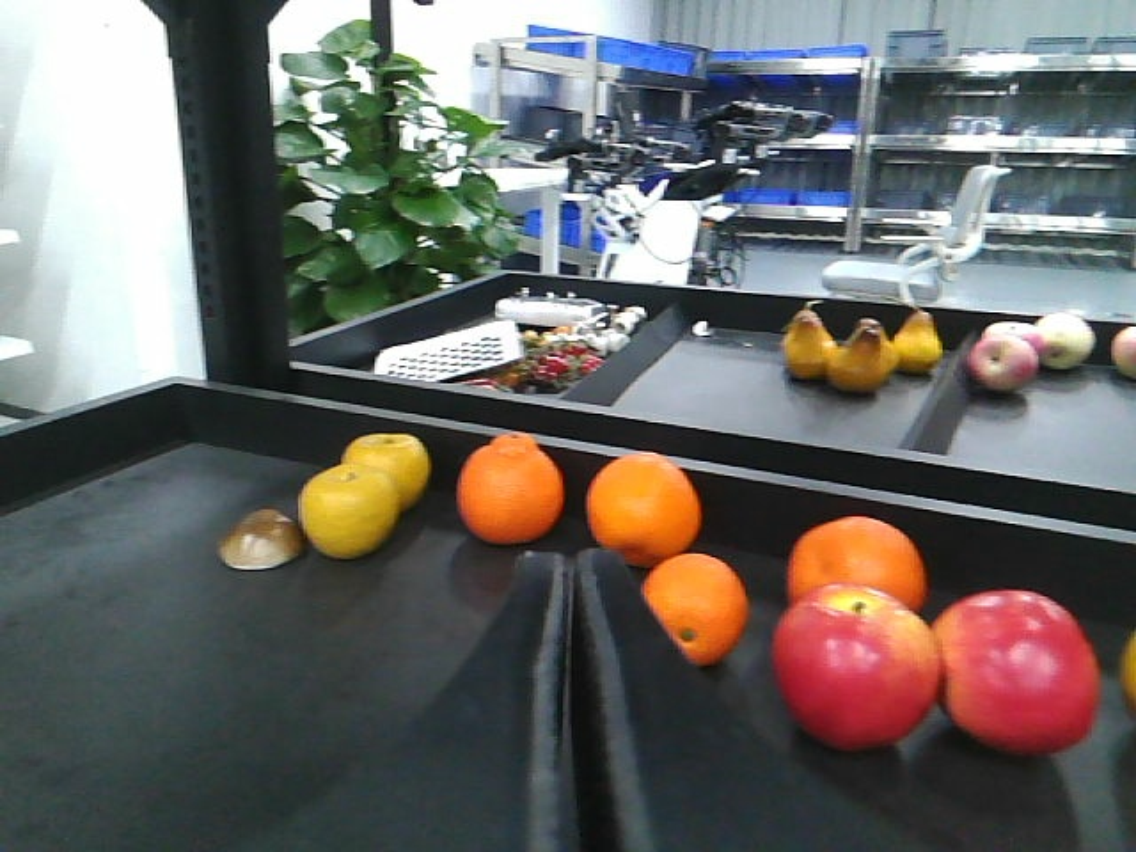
(1) If paint floods the photo upward from the bottom, does the potted plant stay clear of it longer than the dark apple?
a. yes b. no
Solution: a
(2) Someone told to hand over the left one of the dark apple and the potted plant, as seen in this photo, gives the dark apple. Was that wrong?
a. no b. yes
Solution: b
(3) To carry the dark apple over to the potted plant, should the arm head toward the right side of the frame?
a. yes b. no
Solution: b
(4) Would a student be correct in claiming the camera is closer to the potted plant than to the dark apple?
a. no b. yes
Solution: a
(5) If a robot cleared objects in order of distance from the camera, farthest first, would the dark apple be cleared before the potted plant?
a. yes b. no
Solution: b
